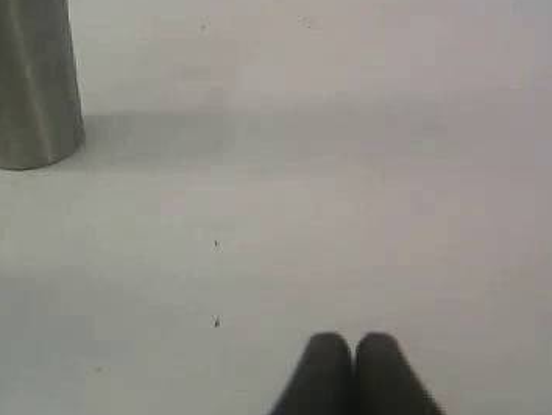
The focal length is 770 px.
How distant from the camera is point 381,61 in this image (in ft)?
1.84

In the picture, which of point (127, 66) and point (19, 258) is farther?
point (127, 66)

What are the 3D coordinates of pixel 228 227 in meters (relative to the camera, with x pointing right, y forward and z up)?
(-0.024, 0.398, -0.010)

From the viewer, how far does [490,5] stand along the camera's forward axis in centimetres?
64.6

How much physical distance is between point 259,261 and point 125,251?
6.6cm

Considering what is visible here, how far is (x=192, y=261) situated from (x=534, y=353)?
164 millimetres

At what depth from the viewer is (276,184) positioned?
1.407 feet

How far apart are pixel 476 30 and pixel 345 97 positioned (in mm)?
158

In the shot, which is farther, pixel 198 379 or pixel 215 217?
pixel 215 217

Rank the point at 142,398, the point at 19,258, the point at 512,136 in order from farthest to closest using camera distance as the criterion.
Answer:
the point at 512,136 > the point at 19,258 > the point at 142,398

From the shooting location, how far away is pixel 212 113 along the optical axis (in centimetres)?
50.1

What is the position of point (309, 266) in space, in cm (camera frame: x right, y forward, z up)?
(1.6, 37.0, -2.8)

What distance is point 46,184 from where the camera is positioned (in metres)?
0.44

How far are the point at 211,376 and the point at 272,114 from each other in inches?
8.82

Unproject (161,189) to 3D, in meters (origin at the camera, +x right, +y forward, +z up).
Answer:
(-0.063, 0.428, 0.010)

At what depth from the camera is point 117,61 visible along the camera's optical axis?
571 mm

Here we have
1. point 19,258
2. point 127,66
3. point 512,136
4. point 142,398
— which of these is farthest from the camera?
point 127,66

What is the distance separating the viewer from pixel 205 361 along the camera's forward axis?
32.3 centimetres

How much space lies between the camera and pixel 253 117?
494mm

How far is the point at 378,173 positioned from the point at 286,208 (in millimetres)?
61

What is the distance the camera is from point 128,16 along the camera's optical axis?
64.2 cm

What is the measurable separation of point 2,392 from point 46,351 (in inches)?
0.94

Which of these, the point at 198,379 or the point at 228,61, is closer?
the point at 198,379
